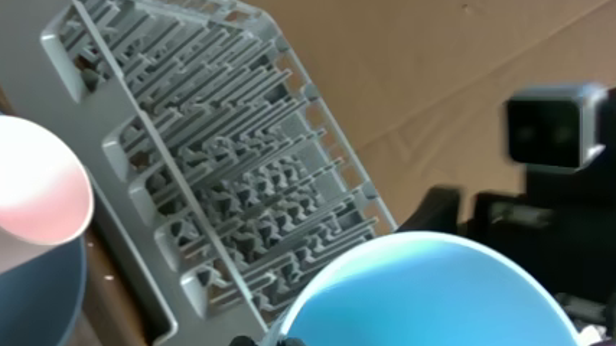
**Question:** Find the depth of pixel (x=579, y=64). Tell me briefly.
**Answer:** Pixel (x=579, y=64) is at a depth of 33.1 inches.

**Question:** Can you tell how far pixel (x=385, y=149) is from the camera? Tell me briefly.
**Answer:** The depth at pixel (x=385, y=149) is 37.1 inches.

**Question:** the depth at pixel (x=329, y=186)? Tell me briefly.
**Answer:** Pixel (x=329, y=186) lies at roughly 30.3 inches from the camera.

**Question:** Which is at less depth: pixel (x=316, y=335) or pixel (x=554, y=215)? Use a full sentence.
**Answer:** Comparing pixel (x=316, y=335) and pixel (x=554, y=215), the smaller distance from the camera belongs to pixel (x=316, y=335).

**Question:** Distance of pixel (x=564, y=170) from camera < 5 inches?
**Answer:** no

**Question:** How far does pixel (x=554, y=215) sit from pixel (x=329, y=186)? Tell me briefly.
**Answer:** distance from pixel (x=329, y=186) to pixel (x=554, y=215) is roughly 20.1 inches

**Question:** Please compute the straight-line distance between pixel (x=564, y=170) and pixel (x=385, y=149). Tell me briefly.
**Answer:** Between pixel (x=564, y=170) and pixel (x=385, y=149), the distance is 26.6 inches.

